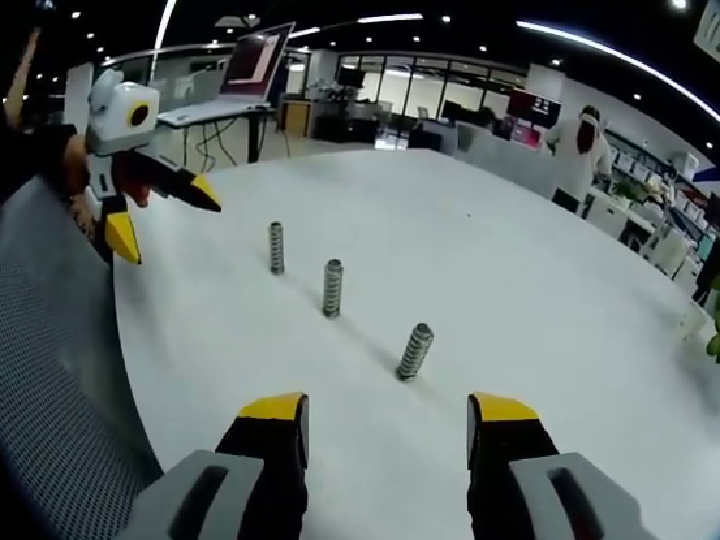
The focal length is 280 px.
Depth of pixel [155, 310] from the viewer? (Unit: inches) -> 9.0 inches
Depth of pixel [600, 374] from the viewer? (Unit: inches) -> 8.4 inches
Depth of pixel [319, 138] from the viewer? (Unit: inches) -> 165.9 inches
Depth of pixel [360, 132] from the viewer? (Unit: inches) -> 168.0 inches
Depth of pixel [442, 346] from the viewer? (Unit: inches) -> 9.5 inches
